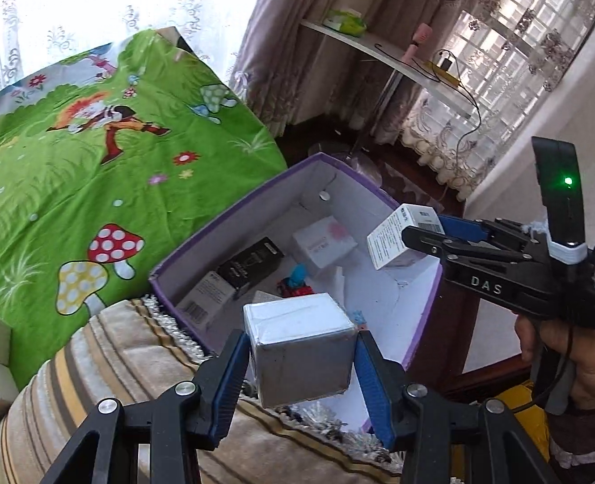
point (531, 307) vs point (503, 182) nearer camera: point (531, 307)
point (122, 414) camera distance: 6 centimetres
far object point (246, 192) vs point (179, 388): point (246, 192)
